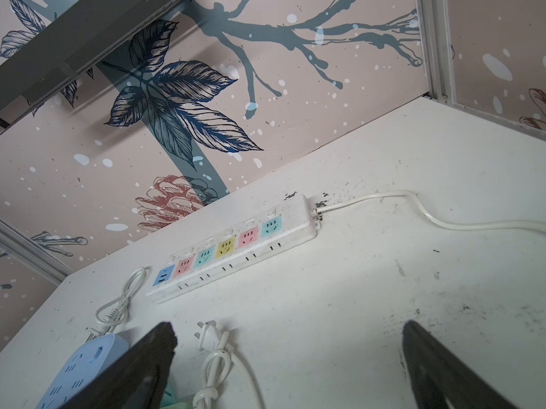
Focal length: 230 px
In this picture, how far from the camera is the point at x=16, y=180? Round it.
The camera is 26 inches from the point at x=16, y=180.
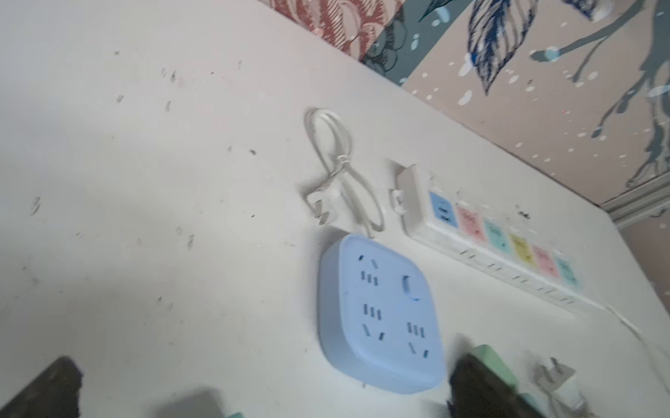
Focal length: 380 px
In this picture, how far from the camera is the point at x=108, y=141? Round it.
The camera is 10 inches from the point at x=108, y=141.
